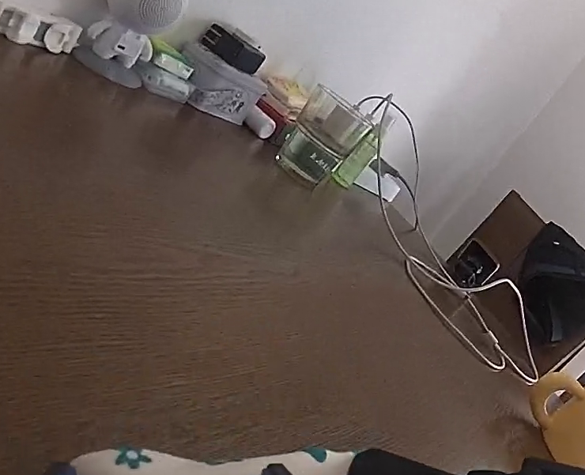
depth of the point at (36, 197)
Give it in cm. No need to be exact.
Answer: It's about 30 centimetres away.
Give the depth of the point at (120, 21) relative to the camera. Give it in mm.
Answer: Roughly 567 millimetres from the viewpoint.
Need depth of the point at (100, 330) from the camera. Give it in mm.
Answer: About 248 millimetres from the camera.
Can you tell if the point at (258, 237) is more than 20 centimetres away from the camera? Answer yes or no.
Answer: Yes.
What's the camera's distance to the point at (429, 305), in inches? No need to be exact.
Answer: Around 26 inches.
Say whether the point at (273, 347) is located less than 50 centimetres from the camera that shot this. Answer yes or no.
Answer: Yes.
